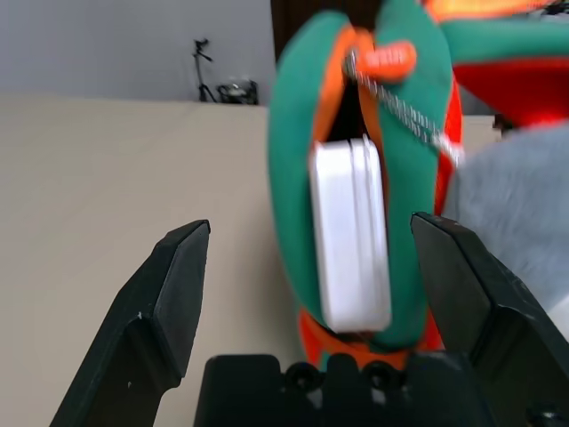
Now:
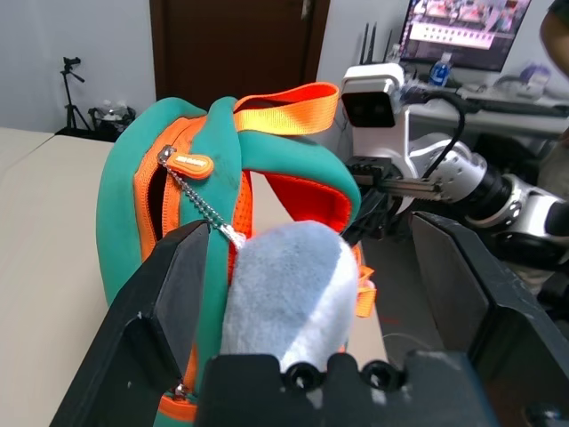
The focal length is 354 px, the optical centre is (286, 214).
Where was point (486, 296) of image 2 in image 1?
on the gripper
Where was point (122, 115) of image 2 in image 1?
[246, 89]
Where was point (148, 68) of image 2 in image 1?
[267, 39]
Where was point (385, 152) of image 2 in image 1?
out of view
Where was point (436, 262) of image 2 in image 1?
on the gripper
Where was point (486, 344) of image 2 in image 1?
on the gripper
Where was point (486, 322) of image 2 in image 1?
on the gripper
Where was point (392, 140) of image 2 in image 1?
out of view
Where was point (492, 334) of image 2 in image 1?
on the gripper
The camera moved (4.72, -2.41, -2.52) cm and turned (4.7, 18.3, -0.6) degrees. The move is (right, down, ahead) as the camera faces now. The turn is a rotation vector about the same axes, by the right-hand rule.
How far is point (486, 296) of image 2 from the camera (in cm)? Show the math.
Same point in image 1: it moves with the camera, so can't triangulate
Depth ≈ 7.9 cm
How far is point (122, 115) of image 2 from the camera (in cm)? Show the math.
Same point in image 1: (246, 89)
Lens distortion: small
Corrected for the turn = (246, 89) rotated by (-4.7, -18.3, 0.6) degrees = (127, 110)
Parallax in x = 127 - 122 = 5 px, too small to triangulate
Depth ≈ 225.4 cm
